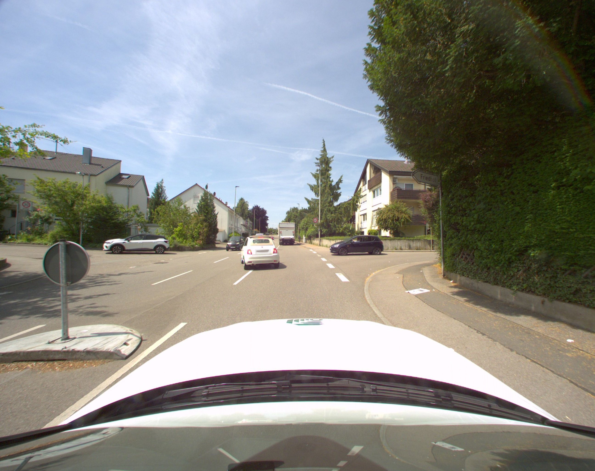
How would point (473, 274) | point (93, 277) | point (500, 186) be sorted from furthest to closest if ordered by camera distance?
1. point (93, 277)
2. point (473, 274)
3. point (500, 186)

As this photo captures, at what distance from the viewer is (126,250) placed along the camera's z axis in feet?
54.4

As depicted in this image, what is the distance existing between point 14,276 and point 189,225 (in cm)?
1738

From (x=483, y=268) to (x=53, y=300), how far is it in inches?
399

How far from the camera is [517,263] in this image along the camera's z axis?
399 centimetres

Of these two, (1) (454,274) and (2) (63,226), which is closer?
(1) (454,274)

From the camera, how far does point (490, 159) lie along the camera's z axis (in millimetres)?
4568

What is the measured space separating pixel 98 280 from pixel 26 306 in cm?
310

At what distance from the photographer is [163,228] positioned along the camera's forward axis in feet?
77.9

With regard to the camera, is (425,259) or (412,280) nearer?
(412,280)

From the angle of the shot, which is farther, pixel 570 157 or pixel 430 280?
pixel 430 280

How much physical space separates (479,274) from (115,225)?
25041 millimetres

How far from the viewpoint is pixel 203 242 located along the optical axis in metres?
24.4

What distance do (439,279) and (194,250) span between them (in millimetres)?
21894

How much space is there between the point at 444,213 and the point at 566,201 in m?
3.35

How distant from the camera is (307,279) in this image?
7.63m

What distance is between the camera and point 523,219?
12.3ft

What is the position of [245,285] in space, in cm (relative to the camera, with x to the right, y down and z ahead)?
(-173, 156, 690)

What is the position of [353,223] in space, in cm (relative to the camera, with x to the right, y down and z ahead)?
(970, -198, 4176)

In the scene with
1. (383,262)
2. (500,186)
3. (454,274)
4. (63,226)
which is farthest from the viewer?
(63,226)

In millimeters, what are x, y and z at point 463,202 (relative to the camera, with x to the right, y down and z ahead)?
(3894, -738, 5346)

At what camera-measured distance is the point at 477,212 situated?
15.9 feet

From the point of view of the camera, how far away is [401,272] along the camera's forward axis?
8397mm
